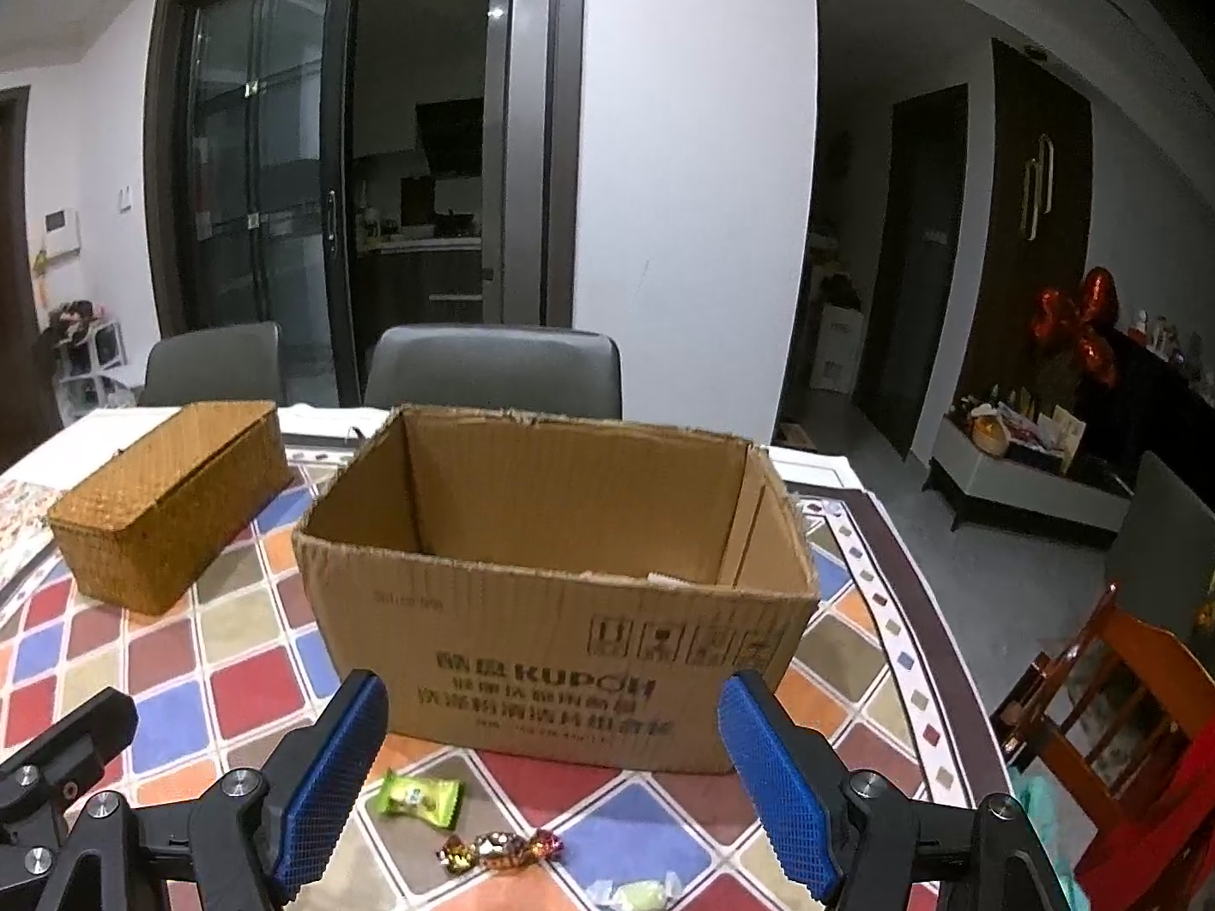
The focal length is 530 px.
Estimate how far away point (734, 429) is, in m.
1.419
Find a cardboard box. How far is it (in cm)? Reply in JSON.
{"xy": [547, 587], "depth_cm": 20.3}
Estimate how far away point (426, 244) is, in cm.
302.2
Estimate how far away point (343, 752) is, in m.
0.086
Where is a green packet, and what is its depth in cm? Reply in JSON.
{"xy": [433, 799], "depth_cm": 25.5}
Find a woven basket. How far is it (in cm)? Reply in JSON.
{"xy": [138, 532], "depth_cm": 32.9}
